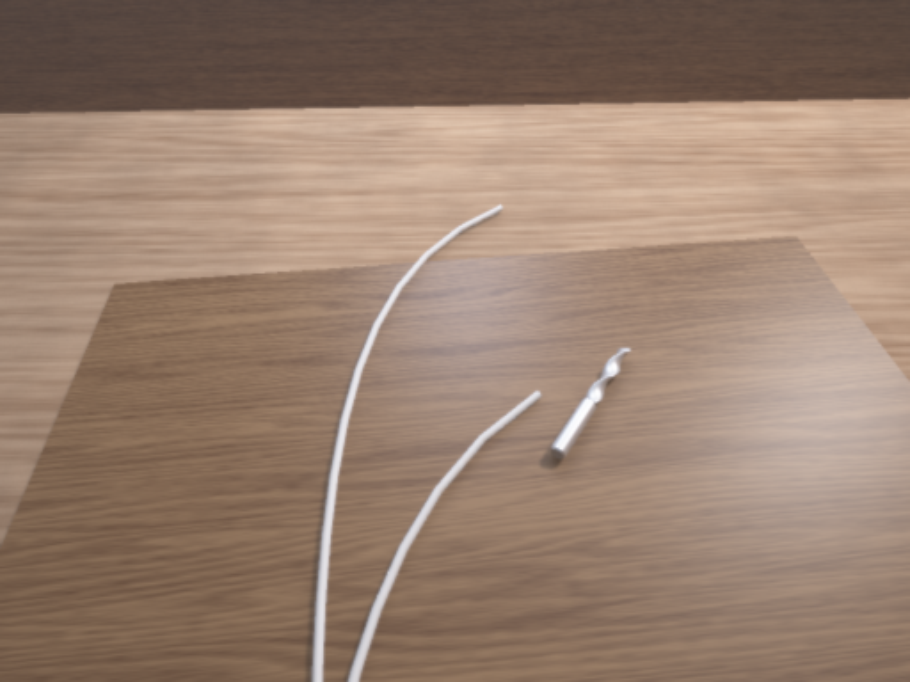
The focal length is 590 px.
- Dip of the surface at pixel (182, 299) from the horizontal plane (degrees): 0 deg
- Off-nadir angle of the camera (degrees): 42 deg
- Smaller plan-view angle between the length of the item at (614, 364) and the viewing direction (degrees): 35 deg
